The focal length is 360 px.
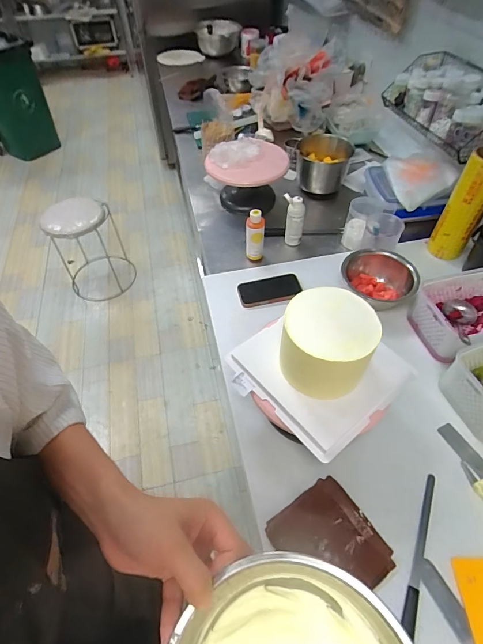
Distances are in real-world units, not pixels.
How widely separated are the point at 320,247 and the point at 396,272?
9.07 inches

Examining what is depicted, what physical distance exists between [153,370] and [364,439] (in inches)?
46.95

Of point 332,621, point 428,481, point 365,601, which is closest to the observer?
point 365,601

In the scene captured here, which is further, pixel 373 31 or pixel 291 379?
pixel 373 31

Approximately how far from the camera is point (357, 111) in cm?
125.1

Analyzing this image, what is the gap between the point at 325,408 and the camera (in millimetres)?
544

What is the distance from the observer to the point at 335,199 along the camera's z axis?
113.5cm

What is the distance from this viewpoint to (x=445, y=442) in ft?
2.143

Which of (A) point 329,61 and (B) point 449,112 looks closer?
(B) point 449,112

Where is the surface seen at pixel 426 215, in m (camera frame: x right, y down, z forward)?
(0.509, -0.294, 0.993)

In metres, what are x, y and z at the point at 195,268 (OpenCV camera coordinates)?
(-0.246, -0.283, 1.915)

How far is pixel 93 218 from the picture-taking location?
5.324 feet

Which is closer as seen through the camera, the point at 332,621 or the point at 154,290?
the point at 332,621

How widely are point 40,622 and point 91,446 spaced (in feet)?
0.454

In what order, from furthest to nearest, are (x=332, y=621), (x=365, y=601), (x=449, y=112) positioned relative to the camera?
(x=449, y=112) > (x=332, y=621) > (x=365, y=601)

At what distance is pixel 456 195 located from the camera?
81.9 centimetres

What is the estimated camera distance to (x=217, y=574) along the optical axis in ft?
0.957

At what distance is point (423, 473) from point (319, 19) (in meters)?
1.674

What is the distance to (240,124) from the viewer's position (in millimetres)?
1409

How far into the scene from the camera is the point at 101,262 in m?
1.895

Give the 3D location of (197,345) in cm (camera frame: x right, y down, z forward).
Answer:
(-20.6, 11.0, 171.0)

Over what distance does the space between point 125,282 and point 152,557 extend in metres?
1.757

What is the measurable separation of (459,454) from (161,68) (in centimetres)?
214.4
